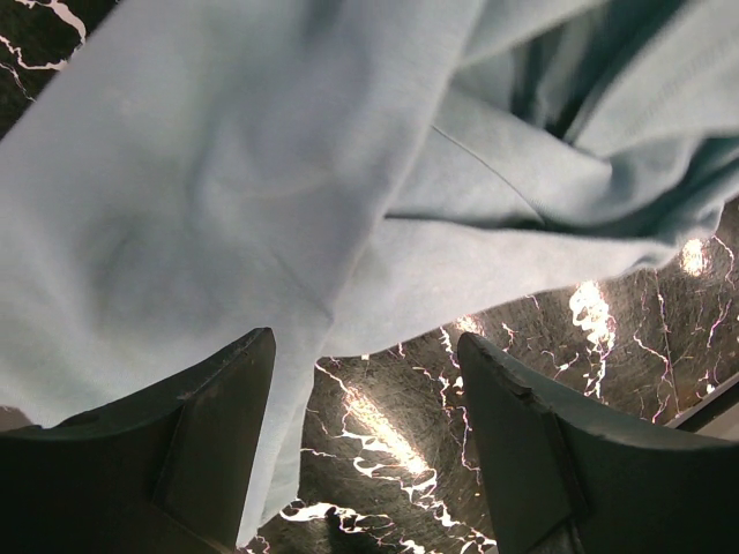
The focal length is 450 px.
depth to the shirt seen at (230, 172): 16.1 centimeters.
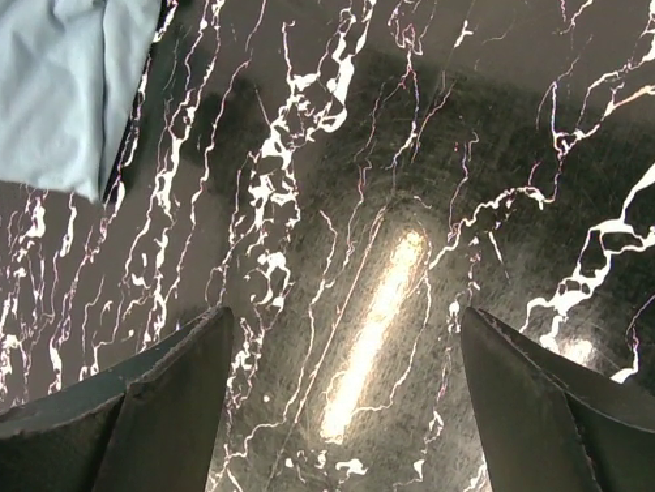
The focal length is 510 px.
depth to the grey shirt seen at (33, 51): 41.0 centimeters.
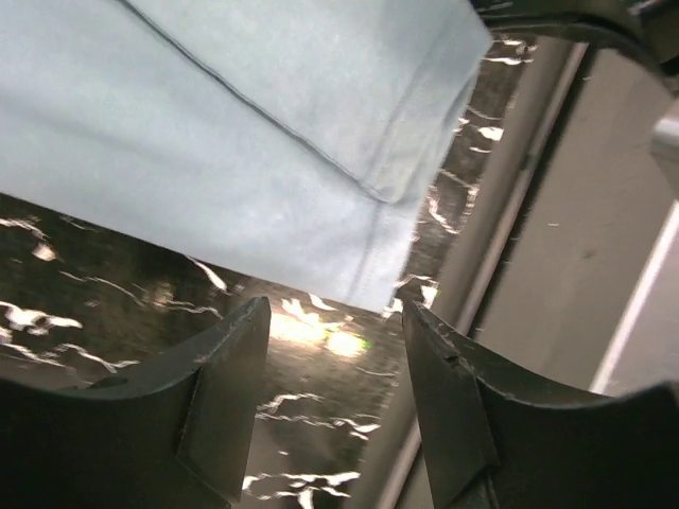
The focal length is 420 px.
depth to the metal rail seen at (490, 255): 26.0 centimeters.
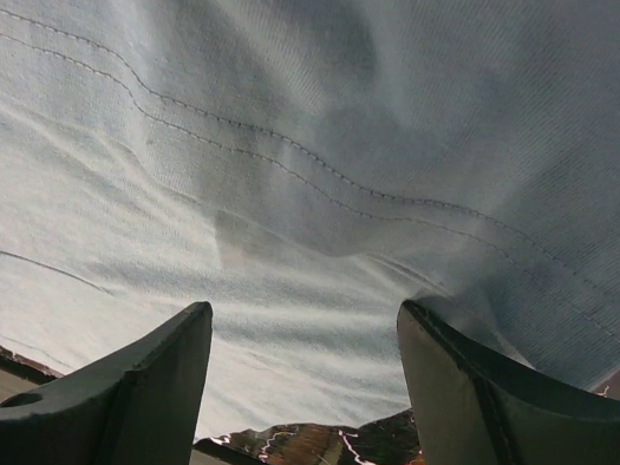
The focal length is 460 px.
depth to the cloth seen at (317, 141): 10.7 centimeters.
